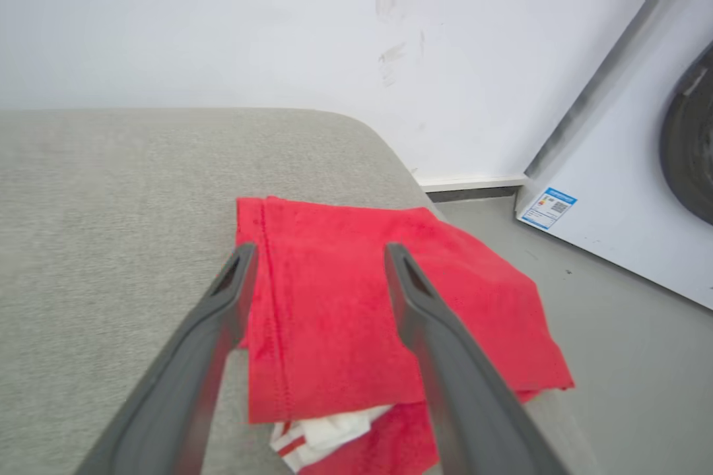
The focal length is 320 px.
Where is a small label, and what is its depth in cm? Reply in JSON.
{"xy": [548, 206], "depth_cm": 80.3}
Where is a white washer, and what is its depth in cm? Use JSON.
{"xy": [653, 197], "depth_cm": 67.8}
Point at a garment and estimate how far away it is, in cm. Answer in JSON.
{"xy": [343, 311], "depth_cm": 19.4}
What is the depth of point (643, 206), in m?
0.699
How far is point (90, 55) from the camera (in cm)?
44.1
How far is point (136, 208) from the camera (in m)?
0.240
